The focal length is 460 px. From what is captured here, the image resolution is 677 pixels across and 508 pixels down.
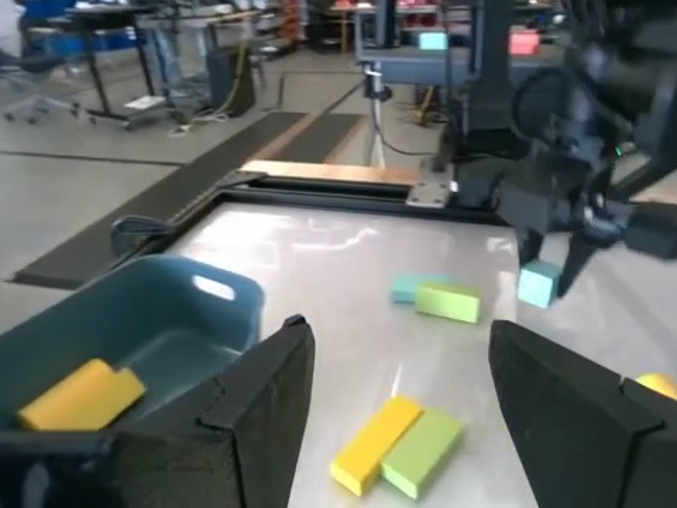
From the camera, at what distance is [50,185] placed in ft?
10.420

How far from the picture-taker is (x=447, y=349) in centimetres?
40.4

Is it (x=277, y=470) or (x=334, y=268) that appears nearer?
(x=277, y=470)

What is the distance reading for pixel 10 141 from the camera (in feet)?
13.231

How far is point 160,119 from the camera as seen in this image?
14.302 feet

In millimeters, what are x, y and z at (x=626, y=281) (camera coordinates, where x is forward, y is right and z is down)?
(473, 310, 30)

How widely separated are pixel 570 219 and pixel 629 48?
0.116 meters

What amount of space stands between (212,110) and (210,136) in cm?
61.5

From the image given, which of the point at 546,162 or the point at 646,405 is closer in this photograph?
the point at 646,405

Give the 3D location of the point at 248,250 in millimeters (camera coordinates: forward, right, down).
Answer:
(574, -110, -4)

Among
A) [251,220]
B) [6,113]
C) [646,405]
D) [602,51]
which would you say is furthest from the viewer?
[6,113]

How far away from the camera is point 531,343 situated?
3.48 inches

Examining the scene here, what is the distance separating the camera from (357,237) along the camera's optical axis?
58.7 centimetres

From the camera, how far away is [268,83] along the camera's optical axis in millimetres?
5006

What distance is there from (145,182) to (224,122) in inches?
52.56

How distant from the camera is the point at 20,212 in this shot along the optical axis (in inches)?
112.03

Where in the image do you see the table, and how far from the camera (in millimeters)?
(499,381), 97 millimeters

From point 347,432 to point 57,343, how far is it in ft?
0.775
